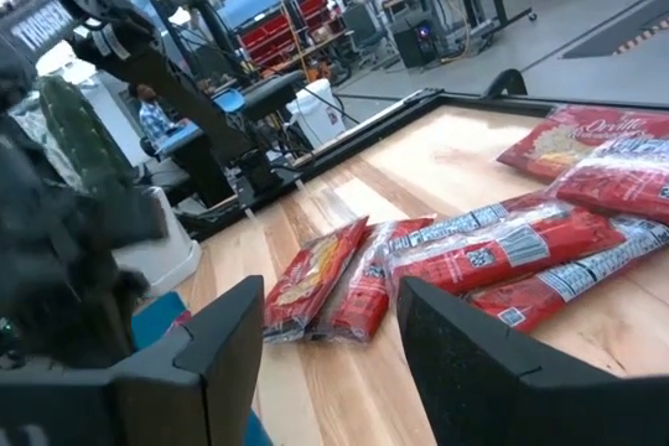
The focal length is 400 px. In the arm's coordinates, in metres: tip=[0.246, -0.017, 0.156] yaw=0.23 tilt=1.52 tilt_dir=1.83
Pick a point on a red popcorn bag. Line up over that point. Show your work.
Red popcorn bag: at (299, 292)
Where the gripper would land: below the image
Gap right in the image ≈ -0.080 m
Gap up in the image ≈ 0.237 m
Image right, in the arm's axes = (cos(yaw), sin(yaw)) = (cos(0.23), sin(0.23)) = (0.974, 0.228)
Image up, in the arm's axes = (-sin(yaw), cos(yaw)) = (-0.228, 0.974)
Move = gap right * image right + gap up * image up = -0.080 * (0.974, 0.228) + 0.237 * (-0.228, 0.974) = (-0.132, 0.213) m
Goal = tip + move = (0.246, -0.017) + (-0.132, 0.213) = (0.114, 0.196) m
Length of the move = sqrt((-0.132)^2 + 0.213^2) = 0.251 m
Lined up already (within 0.02 m)? 0.251 >= 0.02, so no
